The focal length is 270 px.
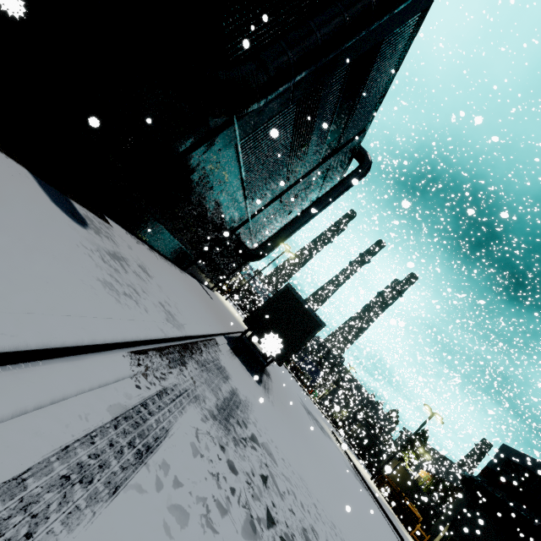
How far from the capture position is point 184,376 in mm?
5207

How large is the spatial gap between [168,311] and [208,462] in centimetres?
357

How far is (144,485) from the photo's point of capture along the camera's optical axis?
2494mm

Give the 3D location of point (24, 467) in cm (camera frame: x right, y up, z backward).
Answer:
(-161, -128, -177)

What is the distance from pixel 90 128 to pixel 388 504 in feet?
113

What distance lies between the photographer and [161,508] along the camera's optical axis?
2.50 m

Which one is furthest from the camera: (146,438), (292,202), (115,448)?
(292,202)

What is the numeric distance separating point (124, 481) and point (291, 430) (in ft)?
32.5

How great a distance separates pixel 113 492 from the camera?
2184mm

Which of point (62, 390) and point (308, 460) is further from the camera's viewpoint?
point (308, 460)

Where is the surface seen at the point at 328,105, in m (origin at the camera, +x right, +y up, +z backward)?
(2.62, 7.48, -12.25)

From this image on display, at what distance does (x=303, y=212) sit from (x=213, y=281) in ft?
30.1

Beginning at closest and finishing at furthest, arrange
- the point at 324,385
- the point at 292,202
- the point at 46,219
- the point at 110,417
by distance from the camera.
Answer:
the point at 110,417, the point at 46,219, the point at 292,202, the point at 324,385

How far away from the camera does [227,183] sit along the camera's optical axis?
11648 millimetres

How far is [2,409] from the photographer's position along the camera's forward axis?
182 centimetres

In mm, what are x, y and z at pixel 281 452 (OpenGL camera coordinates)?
(284, -4898, -7273)

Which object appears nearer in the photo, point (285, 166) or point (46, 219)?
point (46, 219)

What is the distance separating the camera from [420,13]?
11.4 metres

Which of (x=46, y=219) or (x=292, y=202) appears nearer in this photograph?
(x=46, y=219)

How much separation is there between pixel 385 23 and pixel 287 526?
1489 cm

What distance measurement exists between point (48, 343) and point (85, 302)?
46.4 inches

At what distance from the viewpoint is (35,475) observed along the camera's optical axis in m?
1.78

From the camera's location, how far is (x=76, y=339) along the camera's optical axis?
2.63 m
